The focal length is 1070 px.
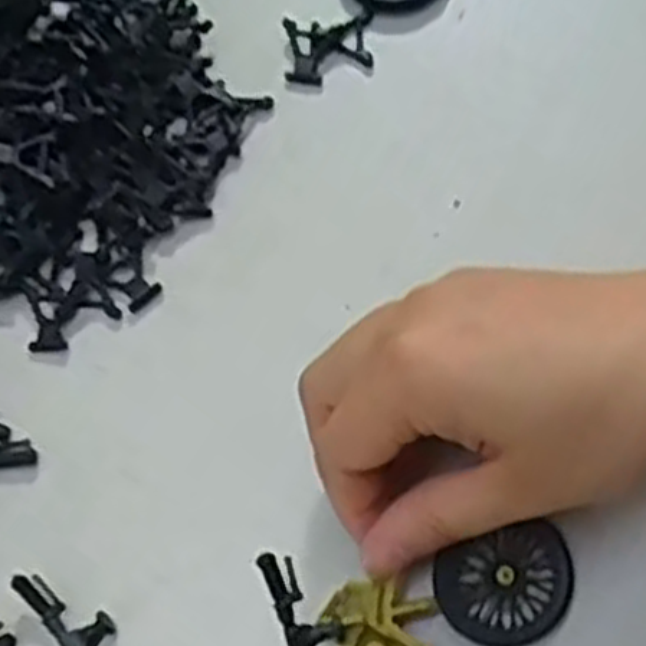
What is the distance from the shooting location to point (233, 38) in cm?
36.5

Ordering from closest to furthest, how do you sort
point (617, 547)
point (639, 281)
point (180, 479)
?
point (639, 281)
point (617, 547)
point (180, 479)

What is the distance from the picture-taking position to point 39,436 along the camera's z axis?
0.333m

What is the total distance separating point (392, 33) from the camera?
1.188 ft

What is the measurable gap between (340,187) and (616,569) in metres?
0.147

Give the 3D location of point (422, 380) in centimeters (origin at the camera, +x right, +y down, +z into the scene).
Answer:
(2.4, 1.4, 25.5)

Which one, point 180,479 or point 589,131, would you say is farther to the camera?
point 589,131

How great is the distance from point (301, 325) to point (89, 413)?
2.69 inches

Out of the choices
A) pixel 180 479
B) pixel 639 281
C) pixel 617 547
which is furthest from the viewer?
pixel 180 479

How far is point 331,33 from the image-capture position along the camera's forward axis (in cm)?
36.2

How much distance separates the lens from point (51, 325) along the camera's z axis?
34.4 centimetres

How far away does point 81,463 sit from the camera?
32.9 cm

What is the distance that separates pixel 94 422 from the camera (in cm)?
33.3

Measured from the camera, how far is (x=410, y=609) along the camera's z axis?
0.285 metres

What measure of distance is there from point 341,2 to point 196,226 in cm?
9.0

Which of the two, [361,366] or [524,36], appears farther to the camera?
[524,36]

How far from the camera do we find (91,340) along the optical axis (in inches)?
13.44

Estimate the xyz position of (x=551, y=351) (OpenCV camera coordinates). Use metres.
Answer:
(0.055, 0.007, 0.254)

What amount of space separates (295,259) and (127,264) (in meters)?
0.051

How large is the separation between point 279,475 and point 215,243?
0.079m

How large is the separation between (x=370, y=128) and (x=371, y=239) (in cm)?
3.9

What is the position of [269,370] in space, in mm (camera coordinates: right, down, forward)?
(-16, 15, 329)
